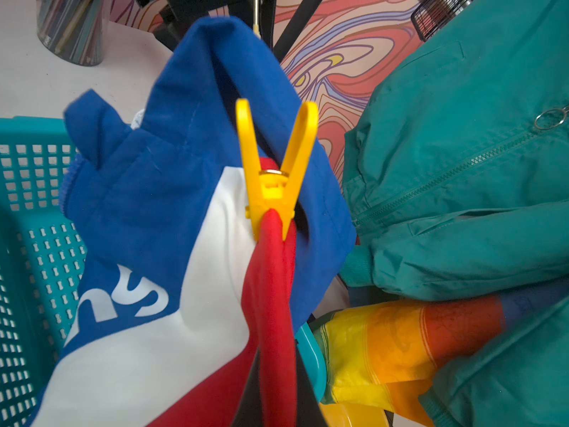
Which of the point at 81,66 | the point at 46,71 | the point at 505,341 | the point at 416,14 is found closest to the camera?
the point at 505,341

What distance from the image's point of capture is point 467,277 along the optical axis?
0.20 meters

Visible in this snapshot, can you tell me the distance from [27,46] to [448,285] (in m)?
0.62

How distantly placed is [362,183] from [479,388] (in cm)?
24.3

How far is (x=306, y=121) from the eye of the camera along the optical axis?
87 mm

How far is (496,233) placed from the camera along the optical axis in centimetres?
17.9

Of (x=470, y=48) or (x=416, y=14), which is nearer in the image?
(x=470, y=48)

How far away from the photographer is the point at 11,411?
0.518ft

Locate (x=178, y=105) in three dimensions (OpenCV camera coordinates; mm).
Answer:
(-61, -58, 135)

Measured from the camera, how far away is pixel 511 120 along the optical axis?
0.870 ft

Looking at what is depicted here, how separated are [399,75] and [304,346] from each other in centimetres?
34.5

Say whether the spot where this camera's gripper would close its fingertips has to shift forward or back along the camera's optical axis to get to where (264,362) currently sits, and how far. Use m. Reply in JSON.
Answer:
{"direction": "back", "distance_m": 0.028}

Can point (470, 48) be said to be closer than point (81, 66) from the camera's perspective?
Yes

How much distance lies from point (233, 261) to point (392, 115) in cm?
29.6

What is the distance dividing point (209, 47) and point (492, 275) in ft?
0.79

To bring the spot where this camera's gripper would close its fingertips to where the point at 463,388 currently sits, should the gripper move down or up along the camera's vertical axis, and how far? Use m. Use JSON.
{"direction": "down", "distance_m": 0.068}

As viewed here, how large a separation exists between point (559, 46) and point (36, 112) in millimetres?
619

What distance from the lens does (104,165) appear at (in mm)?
139

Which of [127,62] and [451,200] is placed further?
[127,62]

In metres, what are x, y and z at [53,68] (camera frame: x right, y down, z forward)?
(-0.355, -0.207, 0.352)

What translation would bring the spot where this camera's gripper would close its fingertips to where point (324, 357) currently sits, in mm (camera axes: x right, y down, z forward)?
(51, 109, 192)

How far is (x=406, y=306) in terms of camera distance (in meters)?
0.25

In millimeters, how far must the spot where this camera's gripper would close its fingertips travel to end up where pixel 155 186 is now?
116

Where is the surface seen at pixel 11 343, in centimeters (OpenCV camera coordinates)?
(-21.7, 9.7, 18.1)

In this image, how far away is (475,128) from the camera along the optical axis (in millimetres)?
282

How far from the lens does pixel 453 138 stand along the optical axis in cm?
28.8

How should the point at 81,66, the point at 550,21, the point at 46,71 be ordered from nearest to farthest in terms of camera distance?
the point at 550,21
the point at 46,71
the point at 81,66
